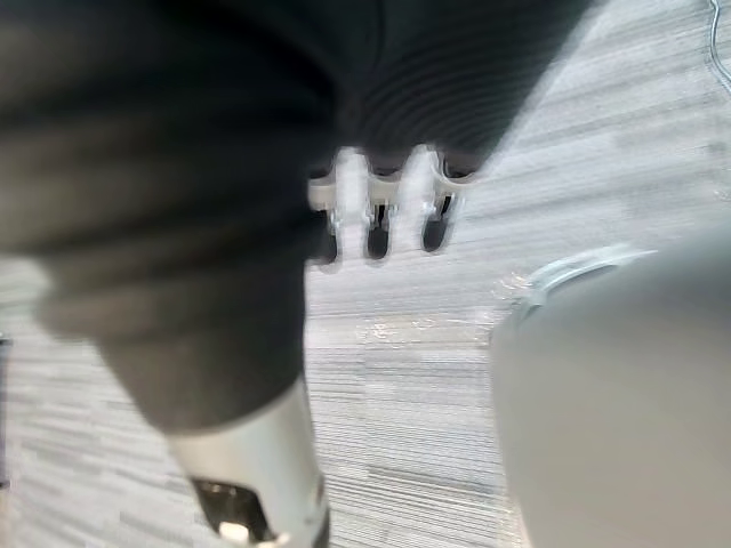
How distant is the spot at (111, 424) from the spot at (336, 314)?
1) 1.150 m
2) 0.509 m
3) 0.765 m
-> 3) 0.765 m
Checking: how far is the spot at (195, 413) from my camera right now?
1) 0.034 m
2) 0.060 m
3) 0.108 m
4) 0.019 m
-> 2) 0.060 m
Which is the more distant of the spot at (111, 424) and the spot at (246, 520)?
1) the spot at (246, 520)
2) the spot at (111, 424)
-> 2) the spot at (111, 424)
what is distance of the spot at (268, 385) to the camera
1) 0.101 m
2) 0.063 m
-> 2) 0.063 m
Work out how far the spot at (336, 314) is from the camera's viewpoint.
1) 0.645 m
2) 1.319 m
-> 1) 0.645 m
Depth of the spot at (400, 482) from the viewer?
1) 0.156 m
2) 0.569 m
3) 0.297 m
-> 2) 0.569 m
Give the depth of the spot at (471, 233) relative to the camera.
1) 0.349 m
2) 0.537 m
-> 2) 0.537 m
